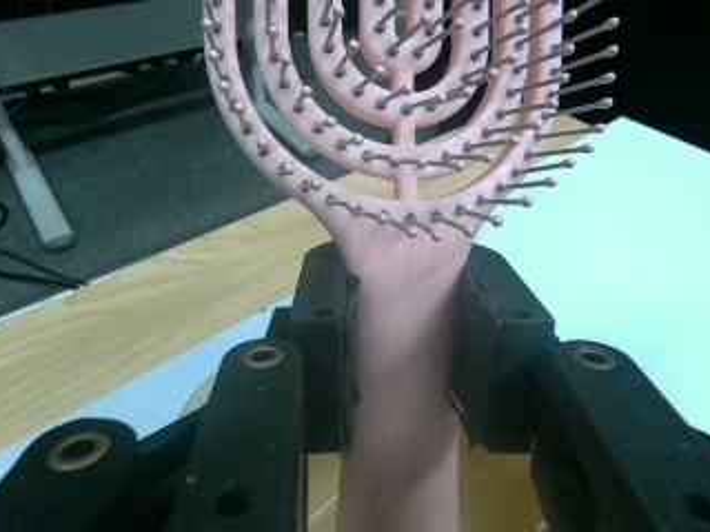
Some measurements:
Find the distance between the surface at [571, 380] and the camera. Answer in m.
Maybe 0.065m.
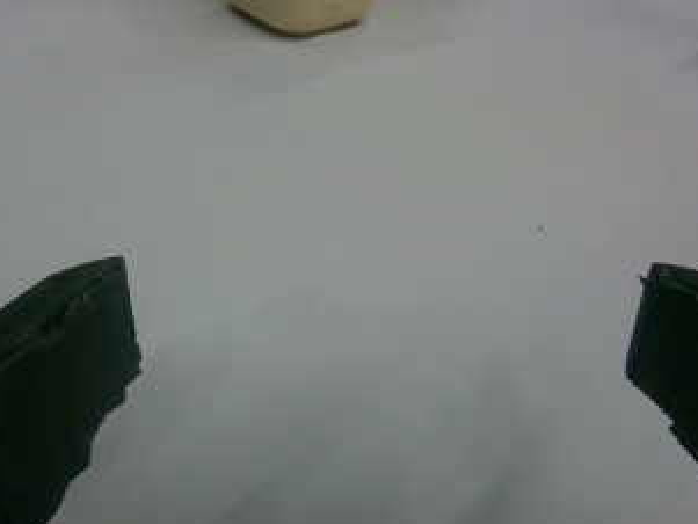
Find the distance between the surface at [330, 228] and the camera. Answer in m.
Maybe 0.193m.
